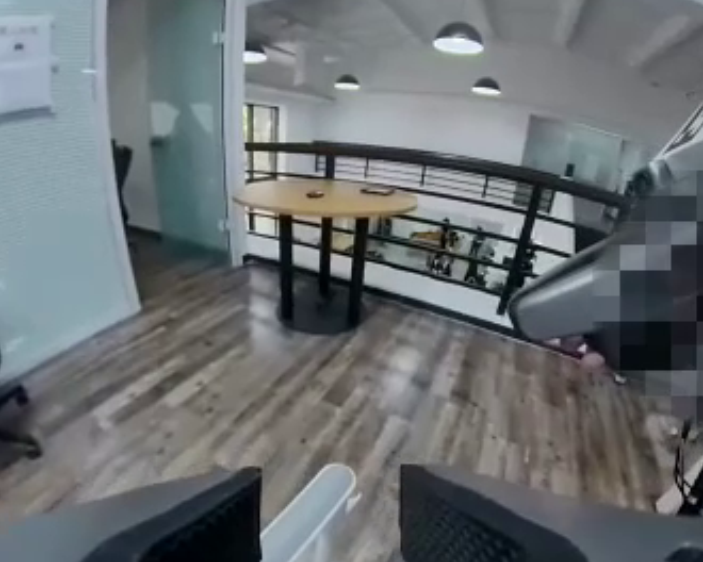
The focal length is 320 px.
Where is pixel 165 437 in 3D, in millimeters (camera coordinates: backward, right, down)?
(-1031, -713, 591)

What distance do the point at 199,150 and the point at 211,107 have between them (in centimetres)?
34.9

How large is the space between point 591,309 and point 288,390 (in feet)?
4.44

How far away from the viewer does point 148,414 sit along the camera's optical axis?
1.12m

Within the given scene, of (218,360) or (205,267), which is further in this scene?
(205,267)

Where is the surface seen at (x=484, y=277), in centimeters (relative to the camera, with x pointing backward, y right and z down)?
(-237.0, 101.1, -3.4)

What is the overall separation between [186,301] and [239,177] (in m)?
1.01

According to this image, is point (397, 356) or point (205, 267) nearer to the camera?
point (397, 356)

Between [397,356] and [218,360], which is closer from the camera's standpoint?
[218,360]

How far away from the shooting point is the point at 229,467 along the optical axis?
96.4 centimetres

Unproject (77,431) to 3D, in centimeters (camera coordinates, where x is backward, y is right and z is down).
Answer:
(-95.9, -110.1, 58.4)

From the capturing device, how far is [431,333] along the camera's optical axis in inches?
74.09

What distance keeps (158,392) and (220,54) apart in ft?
7.21

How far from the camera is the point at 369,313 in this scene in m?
2.03

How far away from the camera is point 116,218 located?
157.0cm

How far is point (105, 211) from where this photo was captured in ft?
4.94

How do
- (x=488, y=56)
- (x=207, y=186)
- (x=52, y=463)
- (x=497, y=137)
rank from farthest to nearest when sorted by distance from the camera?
(x=497, y=137), (x=488, y=56), (x=207, y=186), (x=52, y=463)

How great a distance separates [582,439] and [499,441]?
43.5 cm

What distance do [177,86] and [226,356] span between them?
7.049 ft

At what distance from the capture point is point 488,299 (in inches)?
85.16

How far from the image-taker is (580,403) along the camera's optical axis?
4.597ft

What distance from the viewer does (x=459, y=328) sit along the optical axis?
1.95 m

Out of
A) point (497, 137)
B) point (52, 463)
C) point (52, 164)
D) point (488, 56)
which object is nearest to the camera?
point (52, 463)
